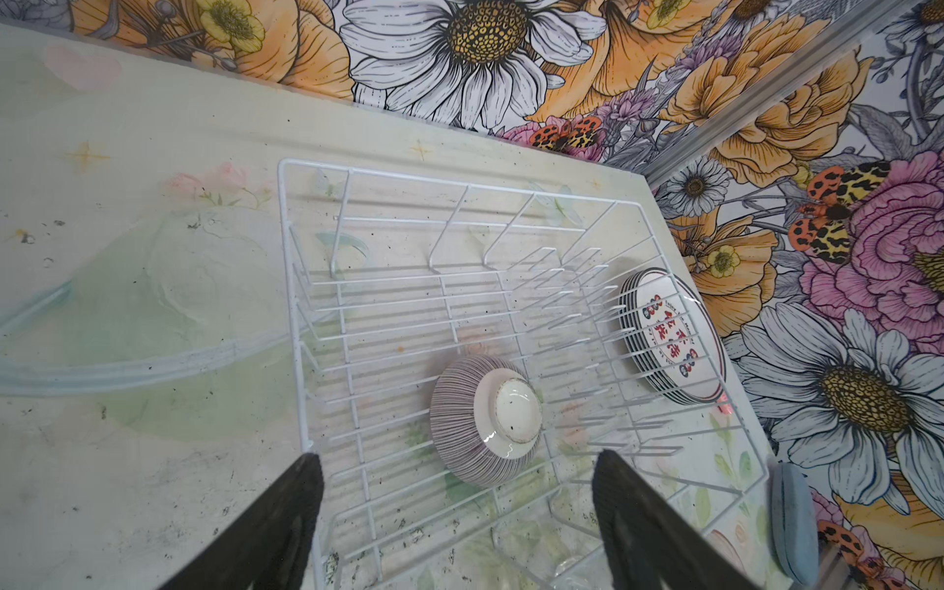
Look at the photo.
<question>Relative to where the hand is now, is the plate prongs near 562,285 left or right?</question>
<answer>right</answer>
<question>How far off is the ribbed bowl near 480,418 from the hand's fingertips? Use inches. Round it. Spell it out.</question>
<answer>seven inches</answer>
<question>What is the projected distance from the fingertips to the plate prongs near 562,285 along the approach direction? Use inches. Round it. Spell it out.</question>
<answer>fifteen inches</answer>
